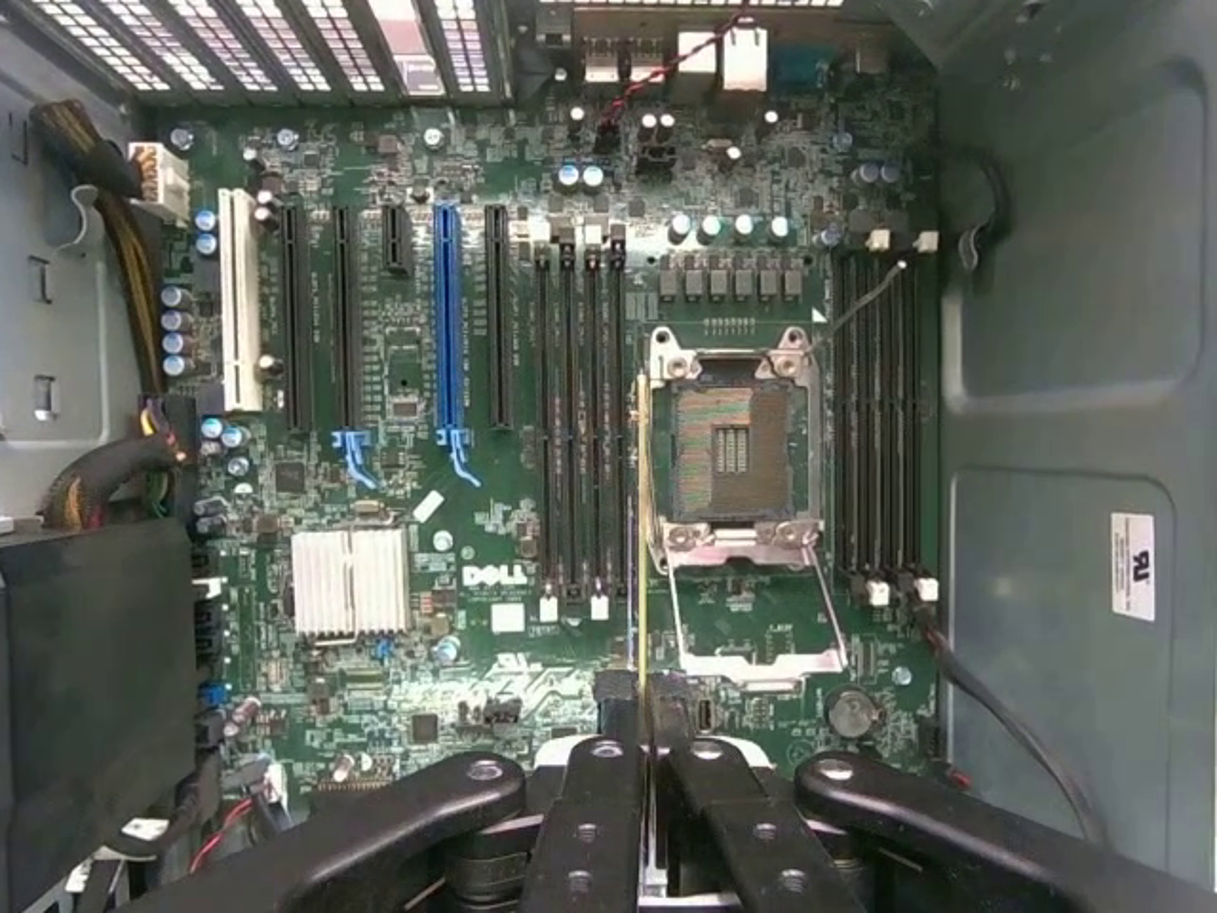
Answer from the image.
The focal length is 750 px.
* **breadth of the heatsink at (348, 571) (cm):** 4.6
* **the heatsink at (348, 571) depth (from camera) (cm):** 30.2
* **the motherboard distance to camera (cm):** 30.9
